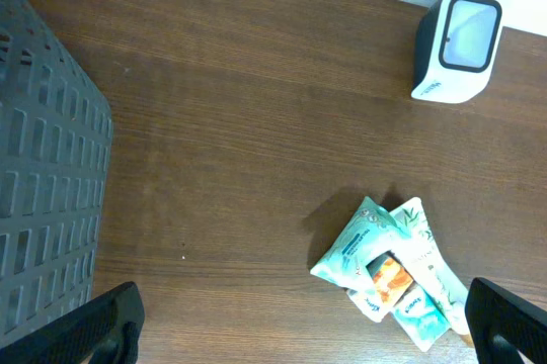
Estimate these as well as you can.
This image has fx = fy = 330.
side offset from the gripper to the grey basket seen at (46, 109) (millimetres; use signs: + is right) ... -178
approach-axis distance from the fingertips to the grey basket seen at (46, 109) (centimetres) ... 15
